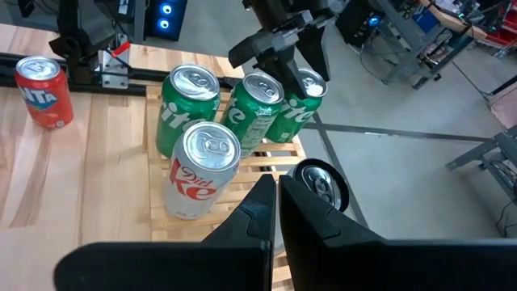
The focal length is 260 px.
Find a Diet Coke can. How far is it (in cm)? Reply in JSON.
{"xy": [207, 146], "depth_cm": 24.1}
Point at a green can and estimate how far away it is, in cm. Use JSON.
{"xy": [191, 96], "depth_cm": 26.5}
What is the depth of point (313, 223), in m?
0.07
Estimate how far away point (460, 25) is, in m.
2.51
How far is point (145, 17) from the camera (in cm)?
184.0
